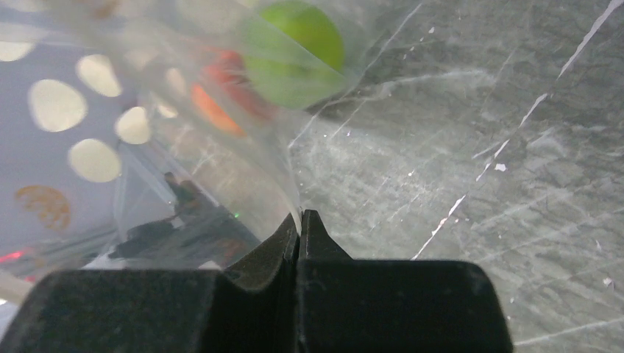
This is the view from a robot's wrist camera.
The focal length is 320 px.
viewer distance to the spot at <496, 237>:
10.8 inches
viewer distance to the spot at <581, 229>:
9.4 inches
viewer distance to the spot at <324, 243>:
3.9 inches
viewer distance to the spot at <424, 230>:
12.2 inches
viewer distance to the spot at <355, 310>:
1.2 inches
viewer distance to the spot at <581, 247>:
9.5 inches
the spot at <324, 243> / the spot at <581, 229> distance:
9.6 inches
